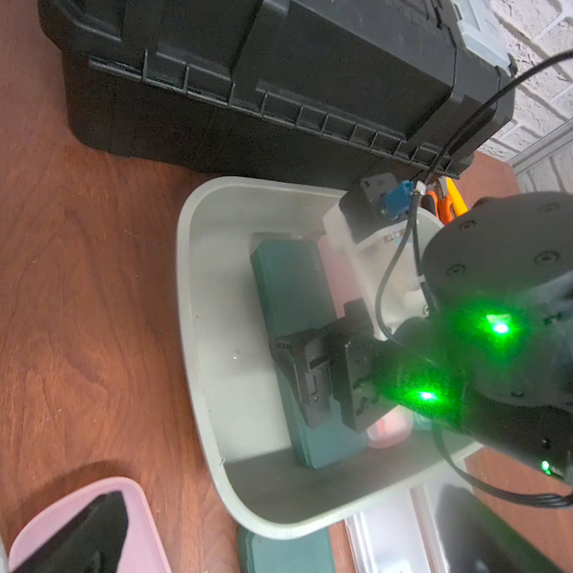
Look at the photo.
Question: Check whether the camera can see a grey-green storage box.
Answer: yes

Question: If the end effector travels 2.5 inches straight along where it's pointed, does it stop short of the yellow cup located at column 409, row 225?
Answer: not visible

